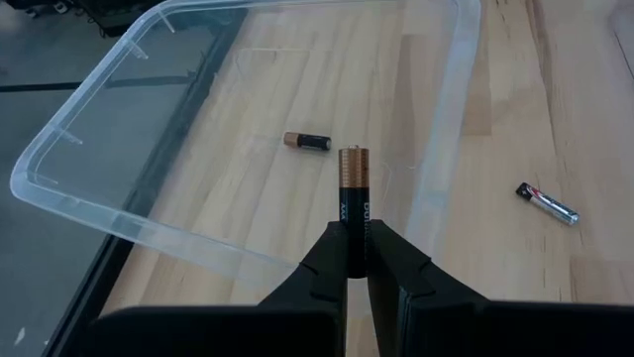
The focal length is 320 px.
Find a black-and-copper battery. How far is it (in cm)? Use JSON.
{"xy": [353, 155], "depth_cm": 11.1}
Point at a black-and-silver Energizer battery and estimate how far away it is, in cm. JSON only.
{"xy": [527, 191], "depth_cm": 25.1}
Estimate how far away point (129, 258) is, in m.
0.326
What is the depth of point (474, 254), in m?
0.243
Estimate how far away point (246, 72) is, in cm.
42.9
